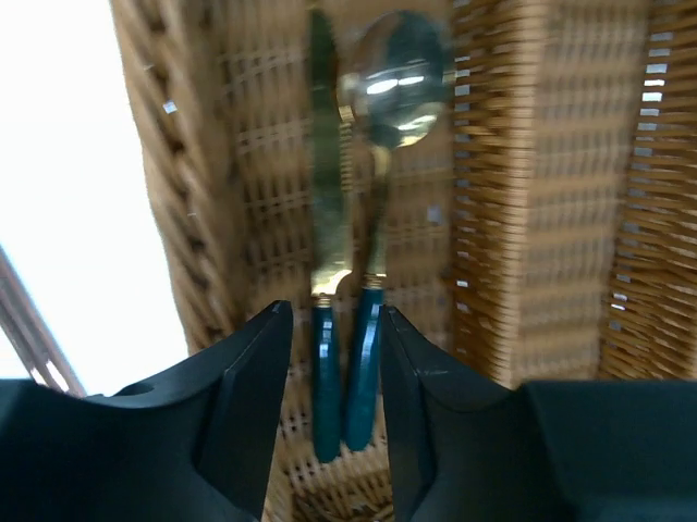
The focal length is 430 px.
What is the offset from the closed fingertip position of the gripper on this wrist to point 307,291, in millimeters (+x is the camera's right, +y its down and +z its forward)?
(-11, -5, 33)

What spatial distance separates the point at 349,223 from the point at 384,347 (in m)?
0.067

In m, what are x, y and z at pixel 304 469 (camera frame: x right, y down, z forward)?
(-0.022, 0.102, 0.212)

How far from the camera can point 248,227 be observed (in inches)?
6.57

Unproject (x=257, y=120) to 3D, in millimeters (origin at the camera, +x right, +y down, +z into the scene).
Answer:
(-33, -53, 157)

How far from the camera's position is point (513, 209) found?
0.132 metres

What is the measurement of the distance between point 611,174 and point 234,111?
0.543ft

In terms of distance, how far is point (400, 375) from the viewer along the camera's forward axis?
0.286 feet

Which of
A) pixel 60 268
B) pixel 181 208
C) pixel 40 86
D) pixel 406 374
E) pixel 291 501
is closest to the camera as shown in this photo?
pixel 406 374

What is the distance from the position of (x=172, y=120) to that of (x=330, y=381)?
0.124 metres

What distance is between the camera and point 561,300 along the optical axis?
0.689 ft

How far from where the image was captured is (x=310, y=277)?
18.0 centimetres

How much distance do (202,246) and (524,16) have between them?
4.25 inches

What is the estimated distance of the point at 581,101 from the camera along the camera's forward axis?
0.178 metres

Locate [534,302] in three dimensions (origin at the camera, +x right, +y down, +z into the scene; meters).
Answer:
(0.090, 0.018, 0.207)

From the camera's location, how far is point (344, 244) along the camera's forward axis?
17.7 centimetres

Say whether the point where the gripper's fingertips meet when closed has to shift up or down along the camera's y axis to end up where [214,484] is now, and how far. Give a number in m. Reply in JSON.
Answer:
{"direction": "down", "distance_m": 0.020}

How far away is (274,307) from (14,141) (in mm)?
112

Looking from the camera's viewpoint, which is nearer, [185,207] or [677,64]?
[185,207]

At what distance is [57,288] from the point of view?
16.9 centimetres

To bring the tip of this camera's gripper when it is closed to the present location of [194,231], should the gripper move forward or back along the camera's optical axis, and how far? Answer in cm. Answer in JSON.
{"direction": "back", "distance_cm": 3.4}

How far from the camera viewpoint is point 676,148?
0.167 m

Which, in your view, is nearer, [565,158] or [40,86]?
[40,86]

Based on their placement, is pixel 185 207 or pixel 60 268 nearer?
pixel 185 207

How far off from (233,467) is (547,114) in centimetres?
17.5

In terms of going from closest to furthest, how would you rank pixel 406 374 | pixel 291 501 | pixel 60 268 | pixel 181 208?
1. pixel 406 374
2. pixel 181 208
3. pixel 60 268
4. pixel 291 501

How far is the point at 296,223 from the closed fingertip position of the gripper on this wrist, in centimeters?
4.3
